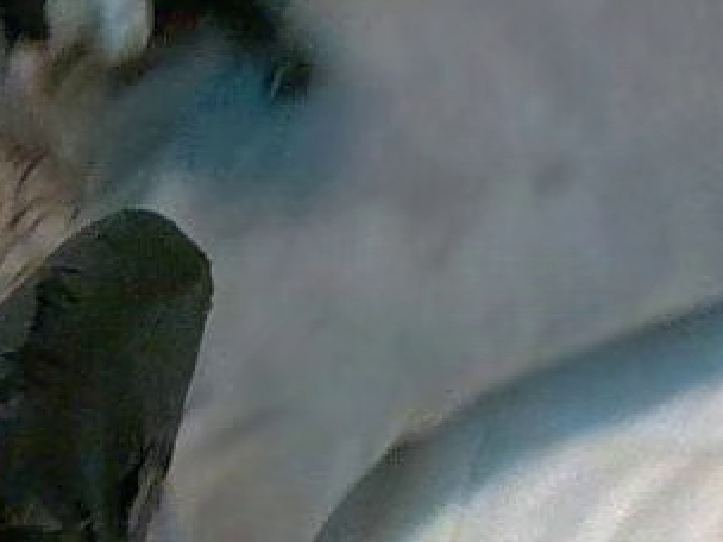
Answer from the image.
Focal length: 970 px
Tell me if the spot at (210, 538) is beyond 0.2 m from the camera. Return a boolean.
true
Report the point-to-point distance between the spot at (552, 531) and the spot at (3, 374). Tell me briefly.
I get 0.273 m.
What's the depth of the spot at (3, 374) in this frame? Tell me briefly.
Maybe 0.071 m.
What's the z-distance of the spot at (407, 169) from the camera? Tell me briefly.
It's 0.274 m away.
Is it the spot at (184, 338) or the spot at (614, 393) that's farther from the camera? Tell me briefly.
The spot at (614, 393) is further away.
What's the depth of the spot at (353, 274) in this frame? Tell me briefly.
The spot at (353, 274) sits about 0.280 m away.
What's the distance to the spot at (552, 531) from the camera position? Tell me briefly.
Roughly 0.318 m from the viewpoint.
